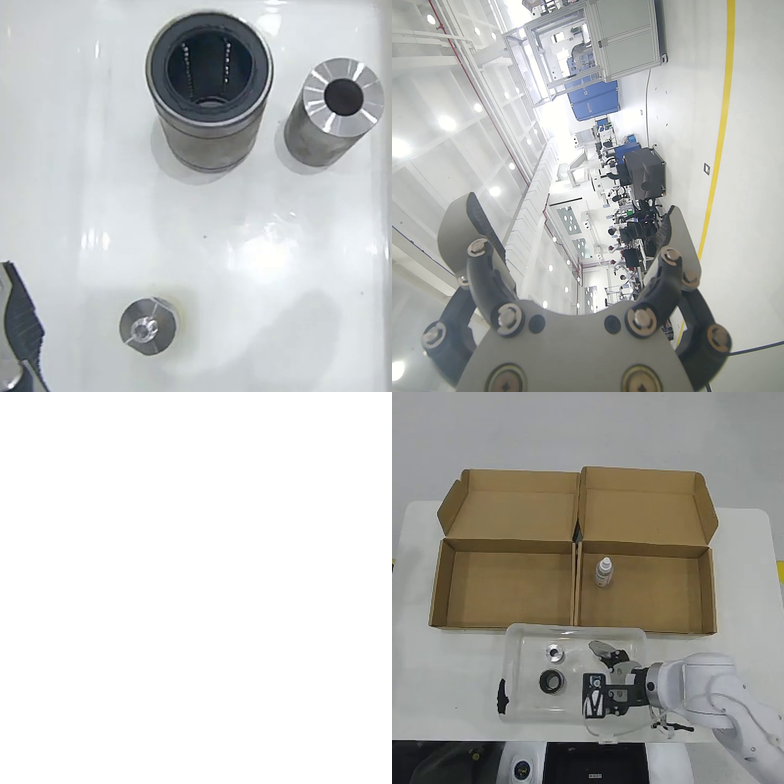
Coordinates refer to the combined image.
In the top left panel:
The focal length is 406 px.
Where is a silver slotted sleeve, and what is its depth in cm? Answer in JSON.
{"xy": [335, 112], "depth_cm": 19.2}
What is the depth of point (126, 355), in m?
0.215
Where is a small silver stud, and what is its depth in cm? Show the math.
Pixel: (149, 326)
Edge pixels: (136, 350), (161, 299)
Apparent size = √((161 - 136)² + (350 - 299)²) = 57 px
Physical size ≈ 2.3 cm
Depth = focal length · physical size / apparent size = 406 · 2.3 / 57 = 16.4 cm
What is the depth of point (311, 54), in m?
0.237
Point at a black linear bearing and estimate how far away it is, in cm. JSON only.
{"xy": [209, 91], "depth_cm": 21.6}
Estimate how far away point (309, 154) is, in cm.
21.5
